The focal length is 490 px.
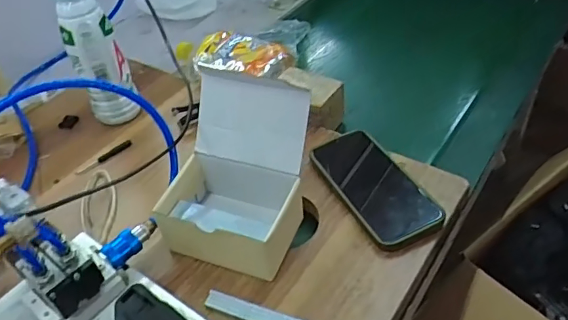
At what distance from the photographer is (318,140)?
612mm

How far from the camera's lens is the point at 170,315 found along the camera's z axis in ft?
1.306

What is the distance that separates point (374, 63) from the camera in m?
0.896

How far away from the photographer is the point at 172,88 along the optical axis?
71.7 cm

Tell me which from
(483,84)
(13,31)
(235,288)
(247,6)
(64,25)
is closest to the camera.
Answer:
(235,288)

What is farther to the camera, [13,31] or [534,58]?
[13,31]

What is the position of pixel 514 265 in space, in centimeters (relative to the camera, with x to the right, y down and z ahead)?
(31.6, 14.4, 66.5)

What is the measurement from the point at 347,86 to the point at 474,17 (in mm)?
245

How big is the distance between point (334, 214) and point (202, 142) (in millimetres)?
160

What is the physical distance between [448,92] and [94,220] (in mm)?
533

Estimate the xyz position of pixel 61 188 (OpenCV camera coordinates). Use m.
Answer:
(-0.272, 0.035, 0.592)

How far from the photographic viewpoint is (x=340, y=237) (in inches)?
19.66

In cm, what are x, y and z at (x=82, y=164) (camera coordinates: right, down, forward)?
(-25.9, 0.6, 62.3)

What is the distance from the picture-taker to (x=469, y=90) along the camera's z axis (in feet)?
2.348

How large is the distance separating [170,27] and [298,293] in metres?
0.645

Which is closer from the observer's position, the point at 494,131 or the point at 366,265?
the point at 366,265

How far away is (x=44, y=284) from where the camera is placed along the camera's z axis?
392mm

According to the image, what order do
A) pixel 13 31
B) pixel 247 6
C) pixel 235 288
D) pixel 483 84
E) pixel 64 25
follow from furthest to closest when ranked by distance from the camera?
pixel 247 6, pixel 13 31, pixel 483 84, pixel 64 25, pixel 235 288

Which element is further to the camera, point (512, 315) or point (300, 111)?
point (512, 315)

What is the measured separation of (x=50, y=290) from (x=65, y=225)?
161mm

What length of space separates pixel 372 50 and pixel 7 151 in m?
0.629

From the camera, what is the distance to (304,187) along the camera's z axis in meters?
0.551

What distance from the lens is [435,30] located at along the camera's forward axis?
85.5cm
